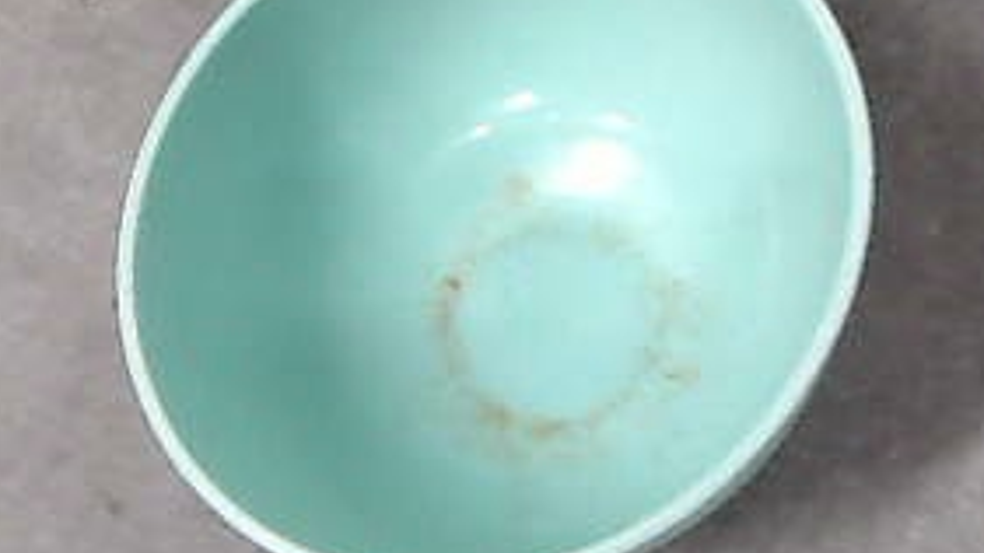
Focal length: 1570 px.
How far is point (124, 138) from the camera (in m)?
0.337
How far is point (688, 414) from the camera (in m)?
0.268
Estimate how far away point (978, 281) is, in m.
0.265
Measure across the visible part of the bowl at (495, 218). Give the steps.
Actual size ≈ 11.7 cm
Opposite edges: (120, 229), (870, 229)
Size in pixels = 870 − 120 = 750 px
